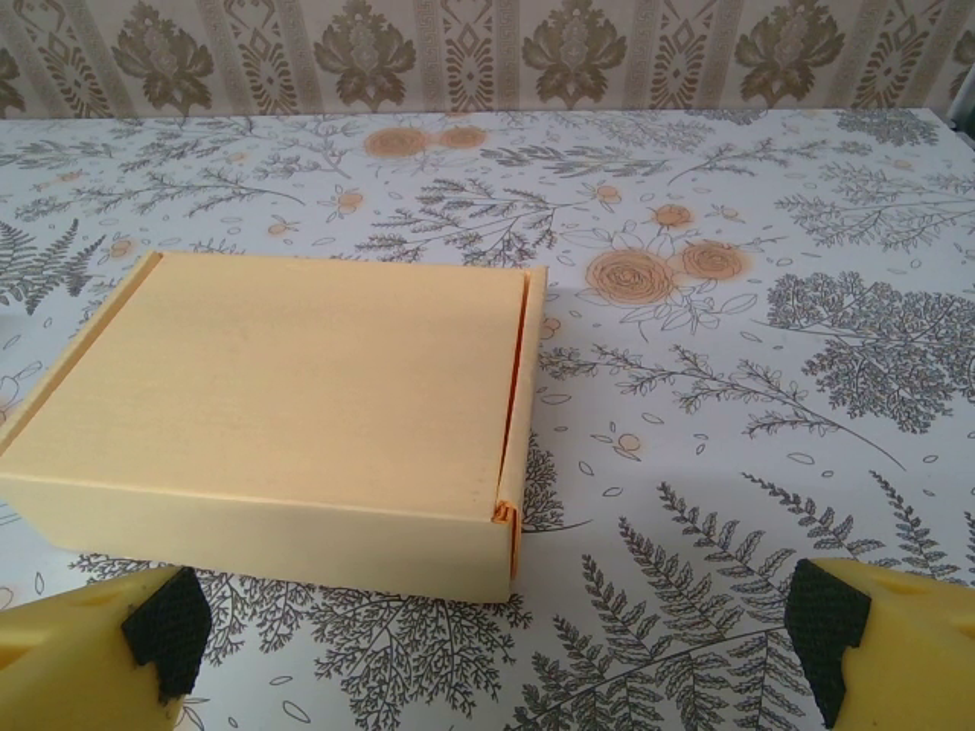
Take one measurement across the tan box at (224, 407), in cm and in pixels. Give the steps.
Physical size: about 15.0 cm
Endpoints: (35, 389), (528, 436)
Size in the image = sqrt((528 - 35)^2 + (436 - 389)^2) = 495 px
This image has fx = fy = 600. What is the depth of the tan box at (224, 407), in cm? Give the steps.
Distance from the camera = focal length * physical size / size in the image = 600 * 15.0 / 495 = 18.2 cm
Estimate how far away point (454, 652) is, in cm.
16.6
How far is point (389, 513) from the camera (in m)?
0.149
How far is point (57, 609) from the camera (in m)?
0.074
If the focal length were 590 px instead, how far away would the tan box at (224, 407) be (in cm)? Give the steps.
Distance from the camera = focal length * physical size / size in the image = 590 * 15.0 / 495 = 17.9 cm
